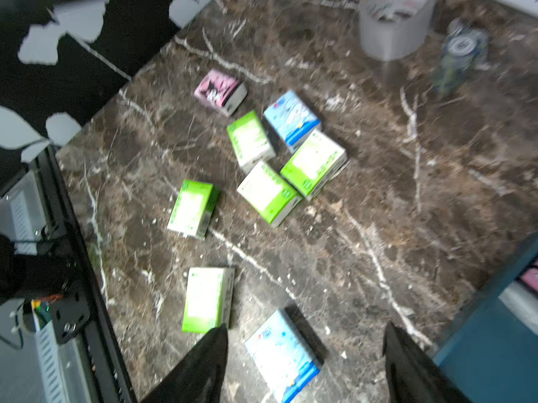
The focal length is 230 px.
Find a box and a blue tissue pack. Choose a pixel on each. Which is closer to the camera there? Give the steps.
Box: at (266, 190), depth ≈ 30.1 cm
Blue tissue pack: at (286, 361), depth ≈ 24.3 cm
Comparison: 24.3 < 30.1
Closer to the camera: blue tissue pack
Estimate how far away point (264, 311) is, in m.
0.291
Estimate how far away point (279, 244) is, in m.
0.308
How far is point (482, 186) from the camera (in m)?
0.262
